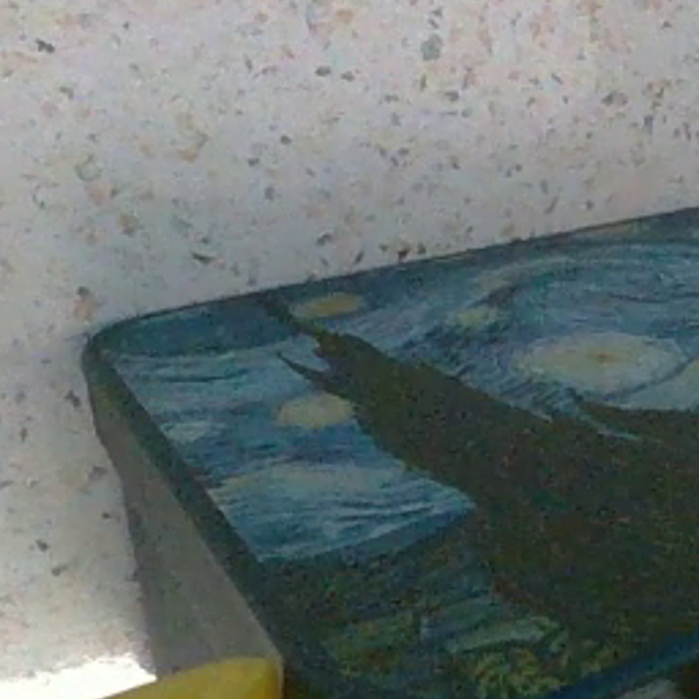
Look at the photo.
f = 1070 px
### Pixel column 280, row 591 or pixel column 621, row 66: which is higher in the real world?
pixel column 280, row 591

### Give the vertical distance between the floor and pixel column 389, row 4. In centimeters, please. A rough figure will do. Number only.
0

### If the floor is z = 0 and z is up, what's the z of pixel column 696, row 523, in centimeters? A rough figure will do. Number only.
11

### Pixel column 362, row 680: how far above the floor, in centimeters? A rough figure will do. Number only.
12

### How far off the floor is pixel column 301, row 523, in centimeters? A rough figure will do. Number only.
9

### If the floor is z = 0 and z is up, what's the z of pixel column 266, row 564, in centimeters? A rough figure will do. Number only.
9

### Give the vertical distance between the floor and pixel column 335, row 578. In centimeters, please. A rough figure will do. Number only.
10

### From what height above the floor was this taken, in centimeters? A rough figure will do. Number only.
19

